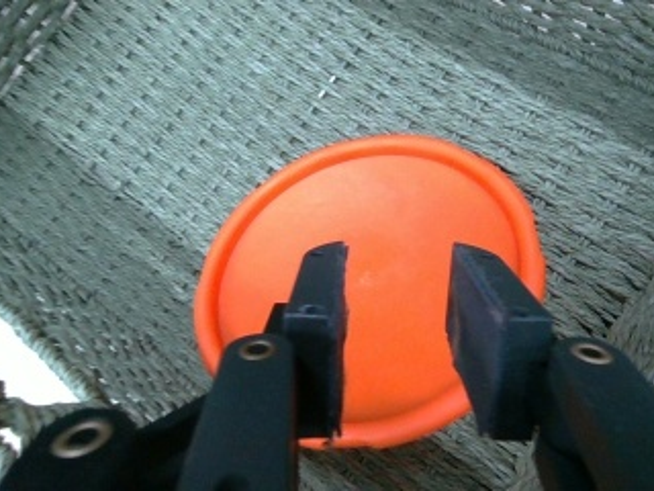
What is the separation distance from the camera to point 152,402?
187 mm

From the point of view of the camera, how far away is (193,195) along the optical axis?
0.257 meters

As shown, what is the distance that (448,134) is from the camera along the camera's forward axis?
0.226 meters

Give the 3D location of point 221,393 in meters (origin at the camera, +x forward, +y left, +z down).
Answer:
(0.061, 0.014, 0.020)

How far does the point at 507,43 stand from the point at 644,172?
94 millimetres

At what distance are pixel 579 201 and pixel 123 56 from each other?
0.281 meters

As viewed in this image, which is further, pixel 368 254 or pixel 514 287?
pixel 368 254

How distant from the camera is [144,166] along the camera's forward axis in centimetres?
26.8

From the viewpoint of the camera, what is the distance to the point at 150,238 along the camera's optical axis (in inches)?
10.11

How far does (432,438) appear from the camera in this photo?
199 mm

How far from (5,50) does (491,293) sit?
33.4cm

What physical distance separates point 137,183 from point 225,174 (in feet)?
0.181

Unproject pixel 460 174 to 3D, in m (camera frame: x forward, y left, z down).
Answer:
(0.188, -0.058, -0.030)

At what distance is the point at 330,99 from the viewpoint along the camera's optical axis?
248 mm

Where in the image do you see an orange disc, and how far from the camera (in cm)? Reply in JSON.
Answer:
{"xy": [370, 236], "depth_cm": 20.1}

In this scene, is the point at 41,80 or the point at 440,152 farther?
the point at 41,80

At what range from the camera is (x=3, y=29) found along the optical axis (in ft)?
0.914

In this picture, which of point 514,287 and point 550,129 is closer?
point 514,287
